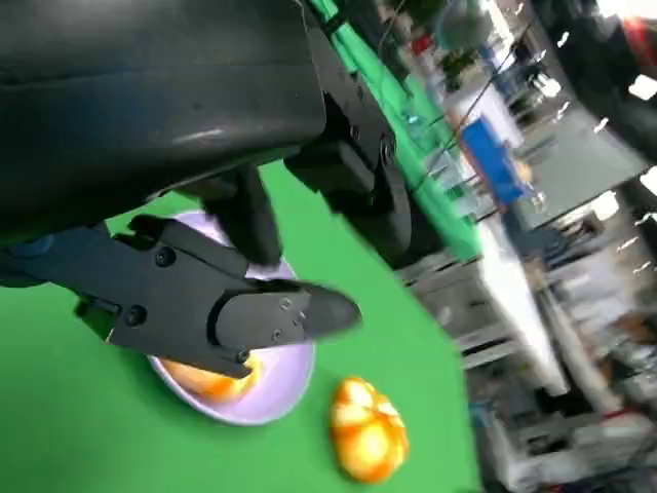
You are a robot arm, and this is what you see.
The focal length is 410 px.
For the log: distance between the plate @ (279, 382) and the spot at pixel (268, 409)? Report lengths in centimeters. Answer: Roughly 3.6 centimeters.
Check: the spot at pixel (43, 316) nearer than 60 centimeters to camera? Answer: Yep.
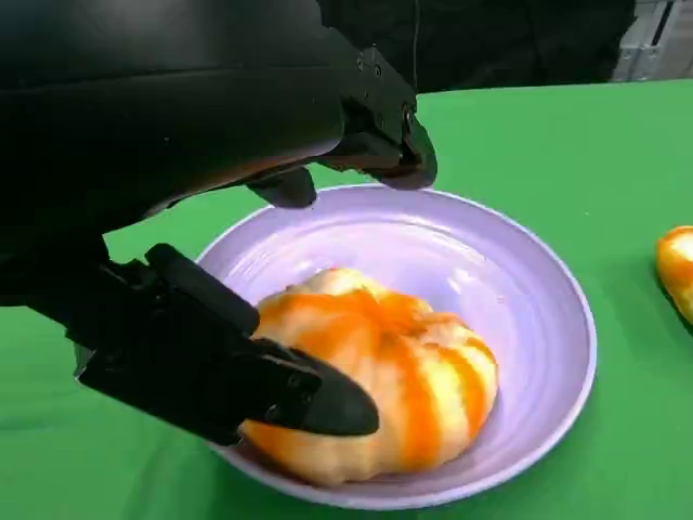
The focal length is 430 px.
For the log: distance between the plate @ (540, 282) and the bread @ (374, 374)? Report lengths in centimeters. Answer: Roughly 11.9 centimeters.
Check: the bread @ (374, 374) nearer than 26 centimeters to camera? Answer: Yep.
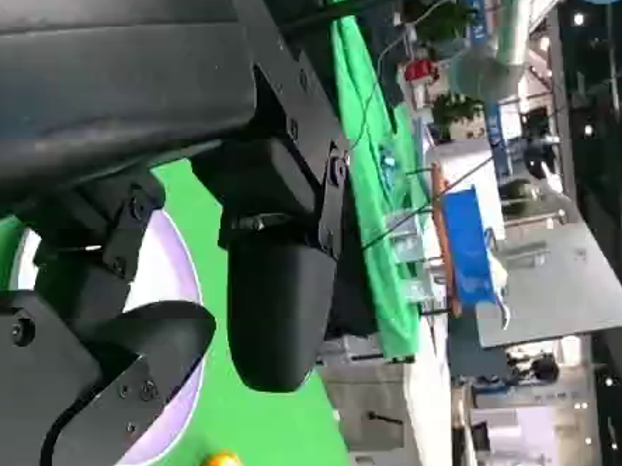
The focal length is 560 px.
For the log: distance between the spot at pixel (107, 76) and the spot at pixel (555, 77)? Report lengths in centimeters. Answer: Roughly 512.0 centimeters.
Check: the spot at pixel (545, 282) nearer than 70 centimeters to camera? Answer: Nope.
